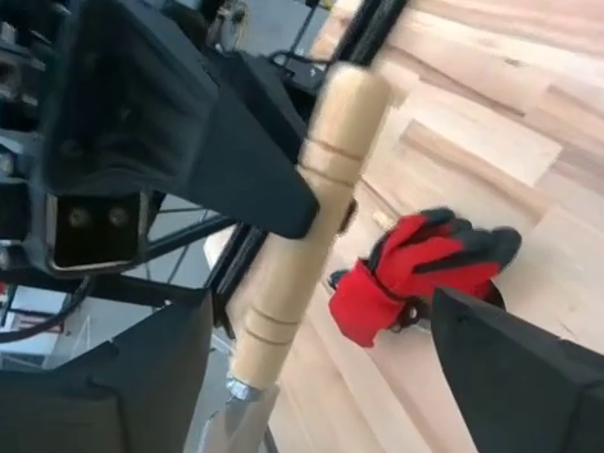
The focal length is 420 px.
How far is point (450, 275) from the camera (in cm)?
33.6
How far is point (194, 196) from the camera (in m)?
0.113
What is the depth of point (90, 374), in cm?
6.1
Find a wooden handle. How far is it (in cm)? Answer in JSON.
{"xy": [354, 100], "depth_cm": 9.7}
